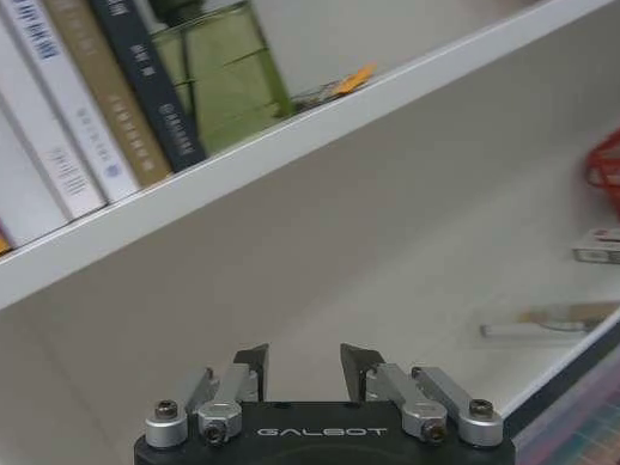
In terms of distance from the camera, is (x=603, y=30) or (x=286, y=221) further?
(x=603, y=30)

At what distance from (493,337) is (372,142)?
0.835 feet

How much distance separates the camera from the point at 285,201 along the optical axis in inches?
18.54

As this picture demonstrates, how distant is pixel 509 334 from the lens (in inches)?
20.26

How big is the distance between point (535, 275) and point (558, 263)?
3.6cm

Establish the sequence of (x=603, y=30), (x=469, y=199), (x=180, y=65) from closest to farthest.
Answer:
(x=180, y=65) → (x=469, y=199) → (x=603, y=30)

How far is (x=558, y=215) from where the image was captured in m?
0.619

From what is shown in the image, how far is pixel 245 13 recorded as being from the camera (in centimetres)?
34.4

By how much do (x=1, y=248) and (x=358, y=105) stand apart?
0.205 meters

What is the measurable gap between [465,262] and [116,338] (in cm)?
39.3

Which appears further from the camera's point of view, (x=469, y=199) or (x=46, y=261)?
(x=469, y=199)

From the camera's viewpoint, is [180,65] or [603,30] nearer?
[180,65]

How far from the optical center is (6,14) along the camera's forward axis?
0.236m

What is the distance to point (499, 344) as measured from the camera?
0.521m

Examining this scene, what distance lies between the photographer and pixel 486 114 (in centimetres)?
56.3

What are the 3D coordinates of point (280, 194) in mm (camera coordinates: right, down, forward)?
(-30, -38, 469)

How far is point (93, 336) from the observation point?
40.0 centimetres

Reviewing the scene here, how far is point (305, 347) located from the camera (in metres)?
0.486

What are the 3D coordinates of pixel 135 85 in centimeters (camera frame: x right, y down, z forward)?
(-9.8, -8.3, 26.2)

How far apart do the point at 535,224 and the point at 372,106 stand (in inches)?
16.28

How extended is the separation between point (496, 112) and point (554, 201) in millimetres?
145

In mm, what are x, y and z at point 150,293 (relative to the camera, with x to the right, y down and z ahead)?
(-146, 56, 418)

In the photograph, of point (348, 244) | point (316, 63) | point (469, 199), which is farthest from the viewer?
point (469, 199)
